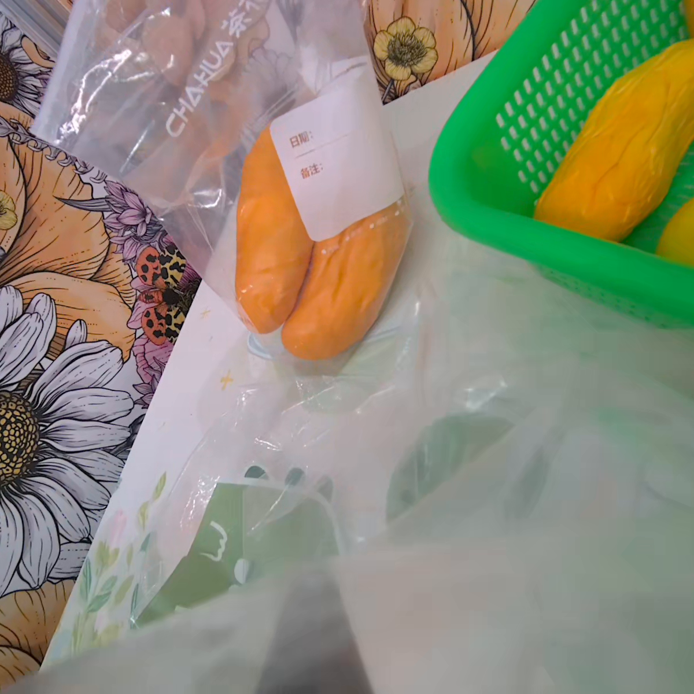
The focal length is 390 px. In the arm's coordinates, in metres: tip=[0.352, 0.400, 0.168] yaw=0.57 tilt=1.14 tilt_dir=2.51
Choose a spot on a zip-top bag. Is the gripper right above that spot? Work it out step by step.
Zip-top bag: at (608, 510)
Spot straight below the gripper: (501, 603)
Offset right in the picture: about 0.058 m
Offset up in the picture: about 0.035 m
Picture right, in the arm's axes = (cos(yaw), sin(yaw)) = (cos(0.57), sin(0.57)) = (0.842, 0.540)
Picture up, in the arm's axes = (-sin(yaw), cos(yaw)) = (-0.540, 0.842)
Move = offset right * picture right + offset up * picture up = 0.058 * (0.842, 0.540) + 0.035 * (-0.540, 0.842) = (0.030, 0.061) m
Target = tip + move = (0.352, 0.400) + (0.030, 0.061) = (0.382, 0.461) m
Distance to move = sqrt(0.030^2 + 0.061^2) = 0.068 m
Lined up (within 0.02 m)? 0.068 >= 0.02, so no
